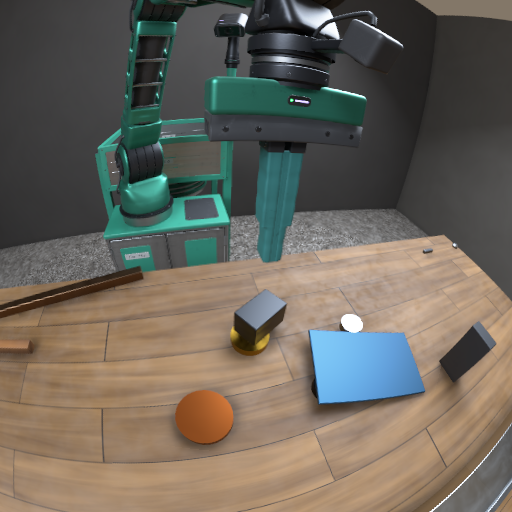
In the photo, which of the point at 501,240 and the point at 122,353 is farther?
the point at 501,240

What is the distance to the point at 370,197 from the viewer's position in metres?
2.644

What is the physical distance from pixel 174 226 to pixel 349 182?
2.228m

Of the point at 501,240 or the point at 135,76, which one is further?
the point at 501,240

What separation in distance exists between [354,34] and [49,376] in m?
0.578

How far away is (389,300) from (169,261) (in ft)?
2.159

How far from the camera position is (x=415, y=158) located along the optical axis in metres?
2.385

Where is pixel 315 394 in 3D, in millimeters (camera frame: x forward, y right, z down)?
(343, 93, 217)

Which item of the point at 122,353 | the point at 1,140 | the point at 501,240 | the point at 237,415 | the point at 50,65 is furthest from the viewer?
the point at 501,240

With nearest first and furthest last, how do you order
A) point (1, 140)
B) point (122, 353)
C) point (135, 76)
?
point (122, 353) < point (135, 76) < point (1, 140)

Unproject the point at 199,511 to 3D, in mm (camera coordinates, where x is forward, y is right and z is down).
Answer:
(195, -73, 328)

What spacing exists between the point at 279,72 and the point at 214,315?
41.8 centimetres

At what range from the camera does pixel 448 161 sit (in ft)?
6.393

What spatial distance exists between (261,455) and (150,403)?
0.599ft

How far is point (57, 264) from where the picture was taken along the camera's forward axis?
5.300ft

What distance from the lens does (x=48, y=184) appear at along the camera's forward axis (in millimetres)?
1567

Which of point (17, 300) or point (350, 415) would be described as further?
point (17, 300)

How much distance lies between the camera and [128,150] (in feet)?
1.865

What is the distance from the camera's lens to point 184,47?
130.7 cm

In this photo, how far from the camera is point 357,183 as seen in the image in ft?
8.120

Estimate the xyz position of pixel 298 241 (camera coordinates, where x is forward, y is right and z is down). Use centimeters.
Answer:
(208.7, 35.8, -12.2)

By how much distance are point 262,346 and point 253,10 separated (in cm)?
43.6

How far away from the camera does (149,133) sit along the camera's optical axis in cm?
55.4
